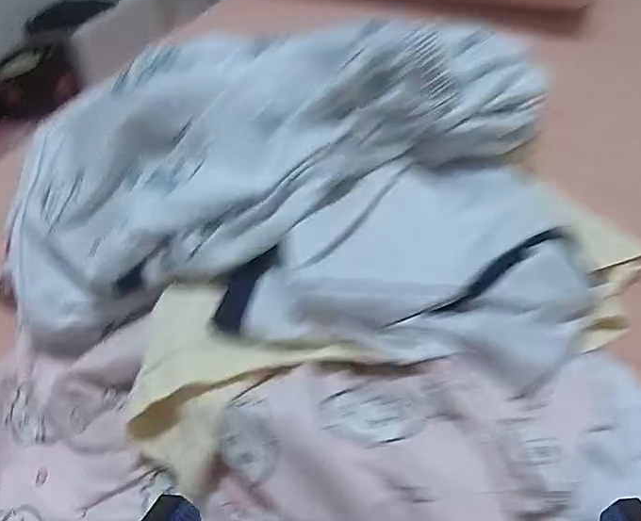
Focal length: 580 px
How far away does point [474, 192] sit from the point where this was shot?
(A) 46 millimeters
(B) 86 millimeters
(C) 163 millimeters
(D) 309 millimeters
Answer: D
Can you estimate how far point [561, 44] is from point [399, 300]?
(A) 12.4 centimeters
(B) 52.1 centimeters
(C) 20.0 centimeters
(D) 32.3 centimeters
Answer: B
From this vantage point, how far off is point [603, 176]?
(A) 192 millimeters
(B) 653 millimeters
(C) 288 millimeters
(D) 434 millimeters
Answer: D
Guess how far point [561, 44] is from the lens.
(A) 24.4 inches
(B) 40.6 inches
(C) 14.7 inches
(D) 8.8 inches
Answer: A
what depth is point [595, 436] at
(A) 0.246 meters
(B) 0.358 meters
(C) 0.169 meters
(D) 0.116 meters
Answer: A
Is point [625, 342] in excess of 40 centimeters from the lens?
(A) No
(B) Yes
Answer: A
